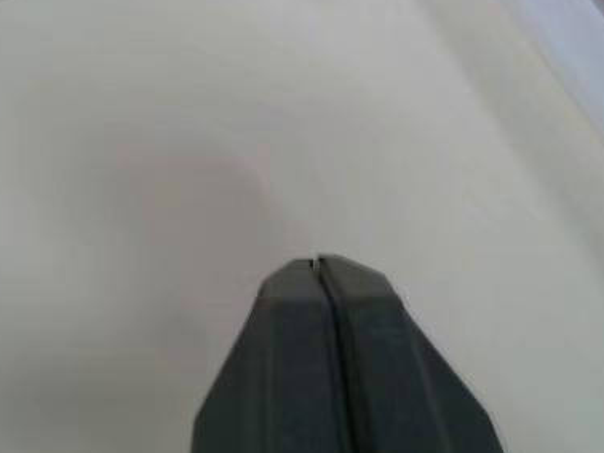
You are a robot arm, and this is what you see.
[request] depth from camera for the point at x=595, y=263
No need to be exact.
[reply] 14 centimetres
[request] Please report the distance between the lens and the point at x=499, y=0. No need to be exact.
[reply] 17 centimetres
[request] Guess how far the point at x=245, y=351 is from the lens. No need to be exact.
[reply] 7 centimetres
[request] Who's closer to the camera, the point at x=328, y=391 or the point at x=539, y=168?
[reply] The point at x=328, y=391
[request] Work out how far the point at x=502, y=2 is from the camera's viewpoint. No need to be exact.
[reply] 17 centimetres
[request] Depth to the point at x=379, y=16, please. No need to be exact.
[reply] 17 centimetres
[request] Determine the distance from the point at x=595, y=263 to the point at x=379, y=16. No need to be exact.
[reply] 8 centimetres
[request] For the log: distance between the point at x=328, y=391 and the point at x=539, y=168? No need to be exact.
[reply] 11 centimetres
